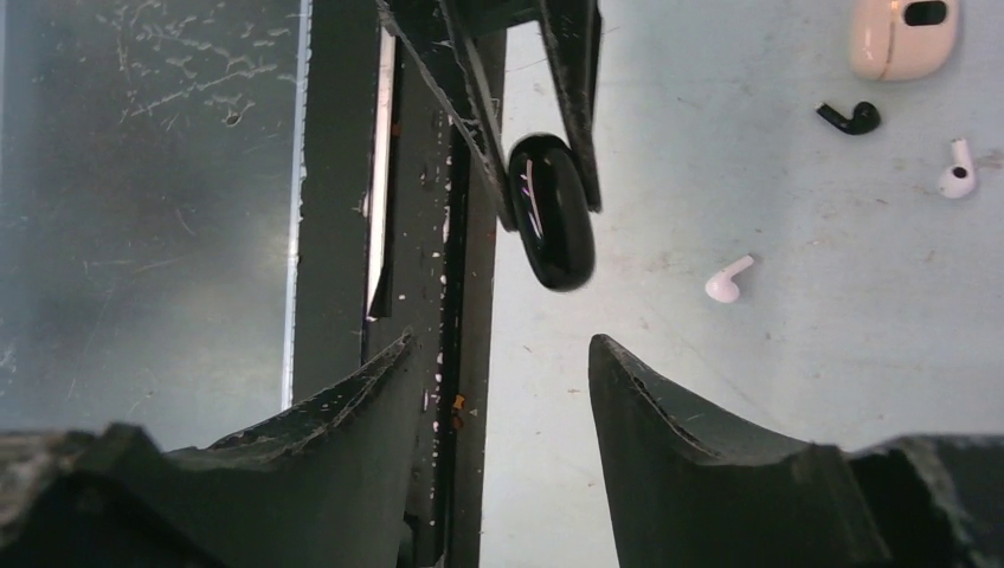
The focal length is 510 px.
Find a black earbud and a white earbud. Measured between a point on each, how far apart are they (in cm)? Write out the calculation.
Black earbud: pixel (866, 118), depth ≈ 26.7 cm
White earbud: pixel (722, 290), depth ≈ 28.8 cm
Difference across the image ≈ 11.4 cm
Depth difference = 28.8 - 26.7 = 2.1 cm
Straight-line distance = sqrt(difference across the image^2 + depth difference^2) = sqrt(11.4^2 + 2.1^2) = 11.6 cm
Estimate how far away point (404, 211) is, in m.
0.355
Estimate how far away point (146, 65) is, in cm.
42.5
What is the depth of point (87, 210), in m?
0.446
